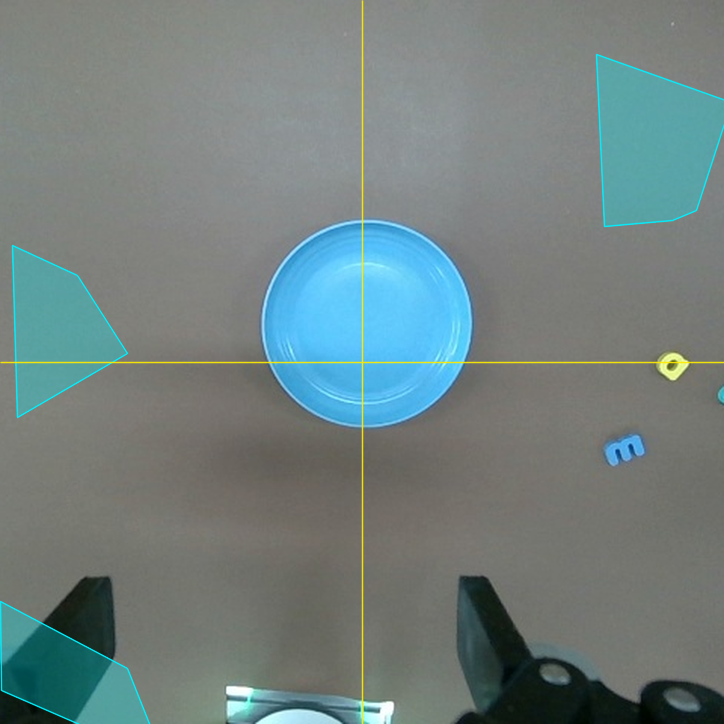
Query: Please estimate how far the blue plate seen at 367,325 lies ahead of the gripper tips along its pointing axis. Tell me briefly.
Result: Looks like 16.2 inches.
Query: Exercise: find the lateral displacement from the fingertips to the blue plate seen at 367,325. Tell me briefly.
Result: Probably 2.0 inches to the right.
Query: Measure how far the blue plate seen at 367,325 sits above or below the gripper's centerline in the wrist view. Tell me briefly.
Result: About 2.7 inches up.
